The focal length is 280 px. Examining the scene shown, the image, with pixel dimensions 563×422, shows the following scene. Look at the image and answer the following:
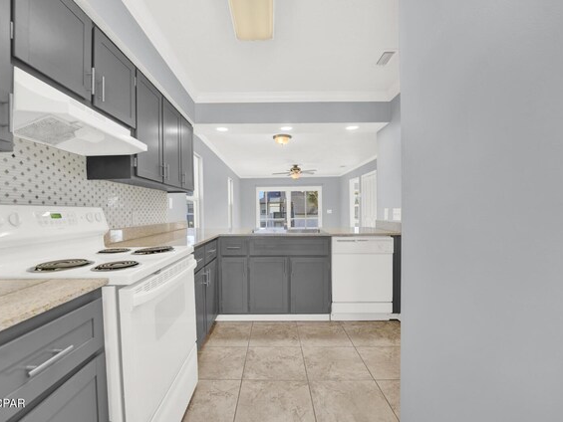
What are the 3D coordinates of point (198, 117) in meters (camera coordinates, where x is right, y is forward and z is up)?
(-0.95, 3.20, 1.06)

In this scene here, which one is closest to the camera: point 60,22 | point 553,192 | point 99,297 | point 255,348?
point 553,192

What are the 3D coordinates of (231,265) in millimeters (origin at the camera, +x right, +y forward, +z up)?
(-521, 2923, -563)

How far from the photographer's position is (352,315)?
3011mm

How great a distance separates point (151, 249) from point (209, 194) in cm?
364

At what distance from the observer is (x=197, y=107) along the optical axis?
10.5 feet

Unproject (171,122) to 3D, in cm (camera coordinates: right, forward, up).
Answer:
(-98, 249, 79)

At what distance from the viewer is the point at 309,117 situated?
3267mm

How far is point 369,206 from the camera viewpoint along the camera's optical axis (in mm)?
7568

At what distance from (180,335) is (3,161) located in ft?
3.90

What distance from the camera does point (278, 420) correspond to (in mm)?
1587

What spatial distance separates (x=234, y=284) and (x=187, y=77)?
2.14 meters

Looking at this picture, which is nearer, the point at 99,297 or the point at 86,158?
the point at 99,297

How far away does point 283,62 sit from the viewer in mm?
2517

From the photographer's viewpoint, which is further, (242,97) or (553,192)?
(242,97)

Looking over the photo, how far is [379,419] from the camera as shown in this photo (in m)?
1.62

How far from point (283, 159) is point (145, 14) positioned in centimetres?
501

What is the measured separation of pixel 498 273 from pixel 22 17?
1.71m

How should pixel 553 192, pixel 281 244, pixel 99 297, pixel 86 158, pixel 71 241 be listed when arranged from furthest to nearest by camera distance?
pixel 281 244 > pixel 86 158 > pixel 71 241 > pixel 99 297 > pixel 553 192

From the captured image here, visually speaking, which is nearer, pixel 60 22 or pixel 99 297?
pixel 99 297

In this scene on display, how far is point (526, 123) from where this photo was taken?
1.93 feet

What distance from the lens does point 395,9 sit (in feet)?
6.29

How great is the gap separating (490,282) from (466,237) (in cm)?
13
